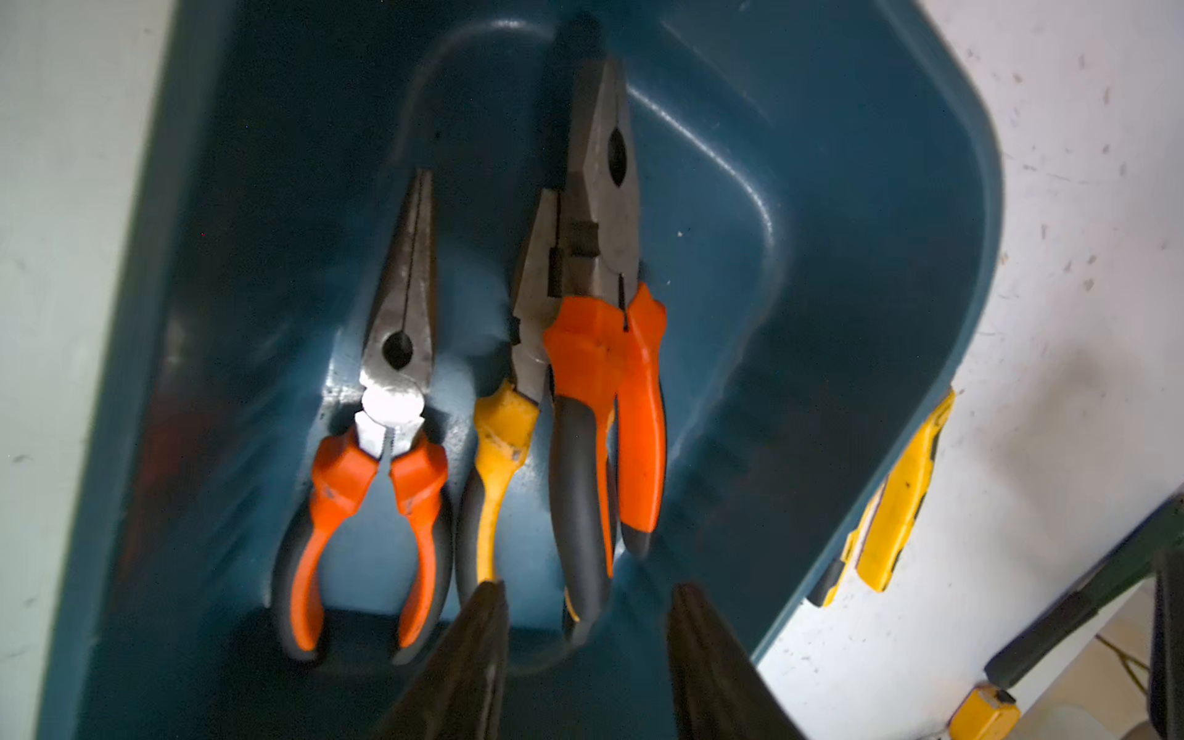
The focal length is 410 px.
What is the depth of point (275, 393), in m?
0.111
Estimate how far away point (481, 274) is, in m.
0.129
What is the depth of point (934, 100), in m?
0.083
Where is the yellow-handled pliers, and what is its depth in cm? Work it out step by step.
Pixel: (503, 412)
Endpoints: (458, 593), (557, 224)
Span in the image = √((557 - 458)² + (593 - 224)²) = 382 px
Actual span ≈ 12.1 cm
Distance = focal length × actual span / span in the image = 410 × 12.1 / 382 = 13.0 cm
